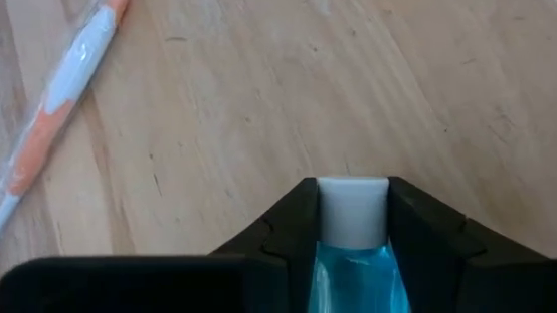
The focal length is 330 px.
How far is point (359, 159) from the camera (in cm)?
11.4
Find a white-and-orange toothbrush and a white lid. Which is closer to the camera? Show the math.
White-and-orange toothbrush: at (81, 57), depth ≈ 15.8 cm
White lid: at (352, 196), depth ≈ 9.4 cm
Compare the depths: 9.4 < 15.8
Closer: white lid
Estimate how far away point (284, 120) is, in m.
0.12
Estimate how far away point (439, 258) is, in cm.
6.6
